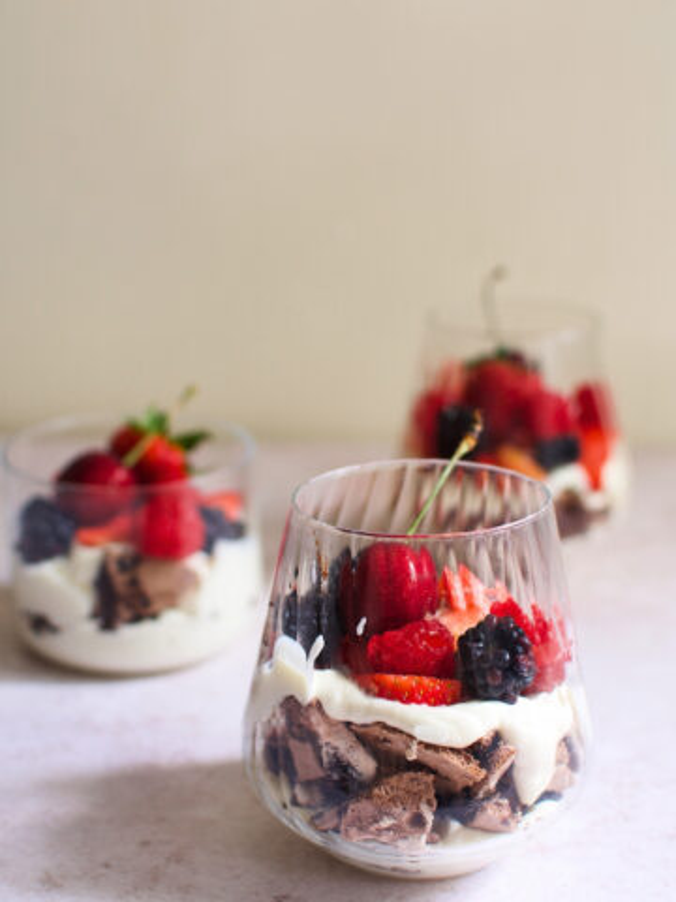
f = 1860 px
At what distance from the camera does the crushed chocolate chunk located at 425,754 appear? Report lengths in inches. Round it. 19
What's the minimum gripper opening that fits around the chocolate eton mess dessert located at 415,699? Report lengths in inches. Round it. 3
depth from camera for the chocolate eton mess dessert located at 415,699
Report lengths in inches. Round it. 19
